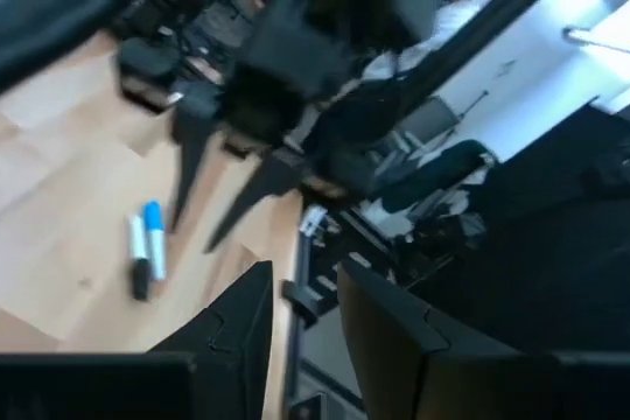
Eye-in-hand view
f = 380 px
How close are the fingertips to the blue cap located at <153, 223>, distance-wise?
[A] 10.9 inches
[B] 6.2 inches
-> [A] 10.9 inches
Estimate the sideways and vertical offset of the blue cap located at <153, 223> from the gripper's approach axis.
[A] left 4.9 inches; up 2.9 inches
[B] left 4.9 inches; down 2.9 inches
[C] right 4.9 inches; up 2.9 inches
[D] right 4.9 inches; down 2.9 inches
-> [B] left 4.9 inches; down 2.9 inches
